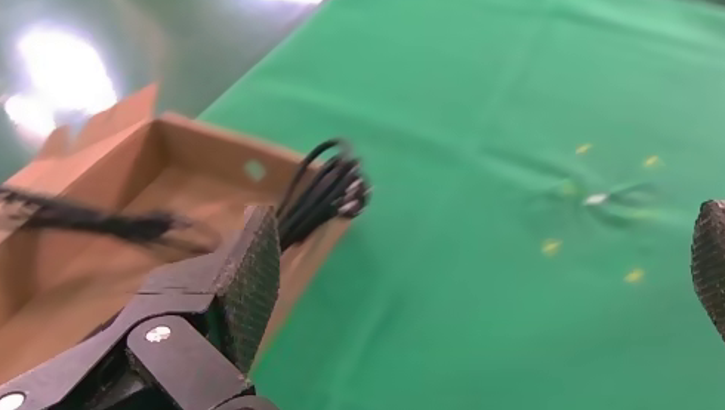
Which has the larger depth value, pixel 3,342 or pixel 190,36? Tell me briefly.
=> Pixel 190,36.
does pixel 617,244 sit further than 10 inches away from the lens
Answer yes or no.
=> yes
quick q: pixel 651,167 under 50 inches from the cam? Answer yes or no.
=> yes
Tell me how far into the scene pixel 99,79 sits, measured from the camera. Tell me briefly.
=> It's about 78.4 inches away.
Which is farther out, pixel 675,339 or pixel 58,401? Tell me briefly.
=> The more distant is pixel 675,339.
